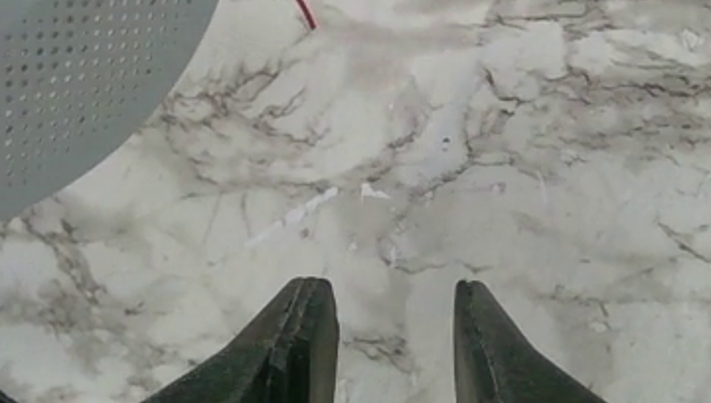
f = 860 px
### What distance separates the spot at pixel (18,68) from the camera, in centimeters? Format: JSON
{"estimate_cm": 23.9}

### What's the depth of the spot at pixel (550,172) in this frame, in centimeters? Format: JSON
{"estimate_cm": 35.8}

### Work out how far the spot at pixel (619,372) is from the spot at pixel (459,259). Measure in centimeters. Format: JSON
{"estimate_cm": 8.6}

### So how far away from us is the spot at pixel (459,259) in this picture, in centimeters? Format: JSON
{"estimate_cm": 36.9}

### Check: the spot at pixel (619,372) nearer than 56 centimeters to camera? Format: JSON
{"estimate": true}

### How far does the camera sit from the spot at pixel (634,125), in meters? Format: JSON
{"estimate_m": 0.342}

